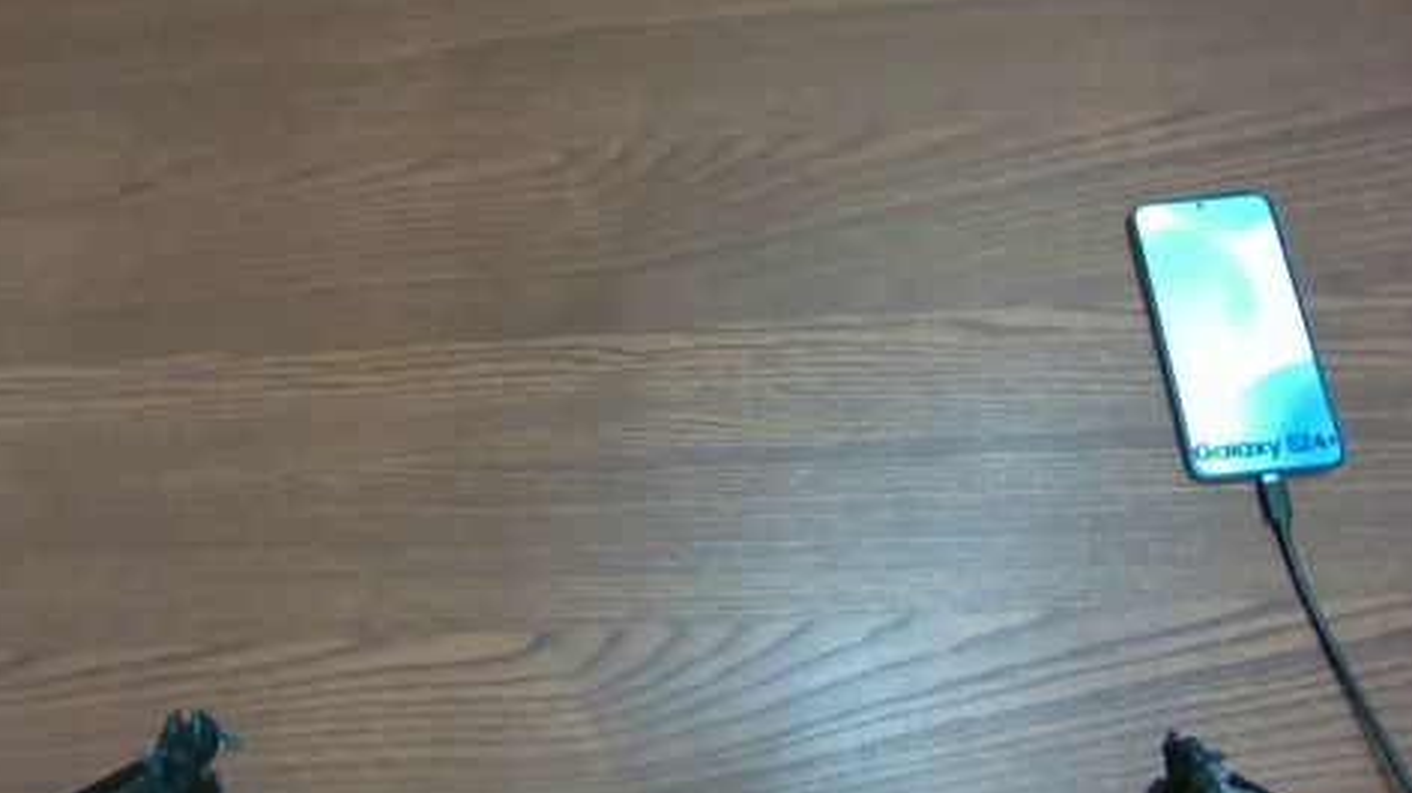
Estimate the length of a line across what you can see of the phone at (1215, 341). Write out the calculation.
Real span ≈ 7.7 cm
Edge pixels: (1162, 355), (1304, 319)
Apparent span = √((1304 − 1162)² + (355 − 319)²) = 146 px
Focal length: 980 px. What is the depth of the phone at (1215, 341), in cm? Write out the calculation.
Depth = focal length × real span ÷ apparent span = 980 × 7.7 ÷ 146 = 51.7 cm
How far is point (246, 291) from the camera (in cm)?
56.2
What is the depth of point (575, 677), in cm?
48.0
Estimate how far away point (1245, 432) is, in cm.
48.8
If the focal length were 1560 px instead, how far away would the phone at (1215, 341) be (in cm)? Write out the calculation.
Depth = focal length × real span ÷ apparent span = 1560 × 7.7 ÷ 146 = 82.3 cm
